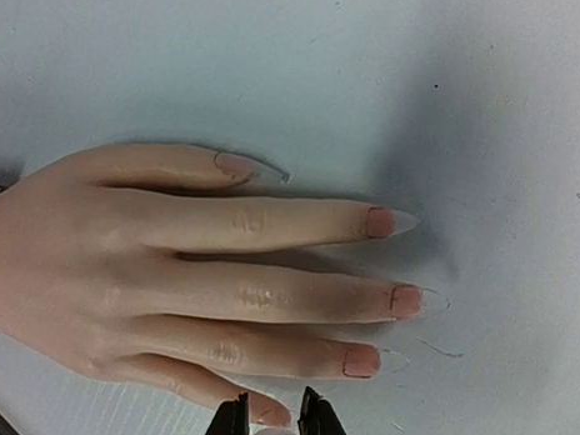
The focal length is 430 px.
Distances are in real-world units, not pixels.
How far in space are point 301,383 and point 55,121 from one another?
158mm

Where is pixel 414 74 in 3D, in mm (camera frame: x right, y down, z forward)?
(46, -52, 149)

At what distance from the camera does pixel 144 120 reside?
0.169 meters

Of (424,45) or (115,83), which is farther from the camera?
(115,83)

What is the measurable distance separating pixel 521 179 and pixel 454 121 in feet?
0.105

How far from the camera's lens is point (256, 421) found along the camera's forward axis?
129 millimetres

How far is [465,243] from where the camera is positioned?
0.140m

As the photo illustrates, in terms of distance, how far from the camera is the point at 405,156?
0.482 ft

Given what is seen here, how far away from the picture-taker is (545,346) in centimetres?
13.1

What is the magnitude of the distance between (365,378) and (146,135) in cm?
12.4

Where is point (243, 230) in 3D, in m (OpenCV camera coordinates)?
(-0.014, 0.004, 0.129)

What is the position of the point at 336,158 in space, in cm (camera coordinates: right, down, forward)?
(1.7, -2.1, 15.2)

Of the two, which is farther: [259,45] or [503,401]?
[259,45]

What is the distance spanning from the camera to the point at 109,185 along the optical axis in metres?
0.144

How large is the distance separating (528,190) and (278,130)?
0.309 feet

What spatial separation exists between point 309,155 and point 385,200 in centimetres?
3.2

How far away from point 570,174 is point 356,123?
0.271 ft

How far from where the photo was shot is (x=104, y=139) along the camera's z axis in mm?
172

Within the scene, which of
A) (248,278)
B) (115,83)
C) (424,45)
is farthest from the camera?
(115,83)

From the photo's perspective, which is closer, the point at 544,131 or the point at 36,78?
the point at 544,131

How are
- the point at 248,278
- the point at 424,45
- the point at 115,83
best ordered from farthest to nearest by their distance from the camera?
the point at 115,83
the point at 424,45
the point at 248,278

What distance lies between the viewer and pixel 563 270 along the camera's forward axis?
0.433 feet

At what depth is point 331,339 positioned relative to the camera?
0.447ft
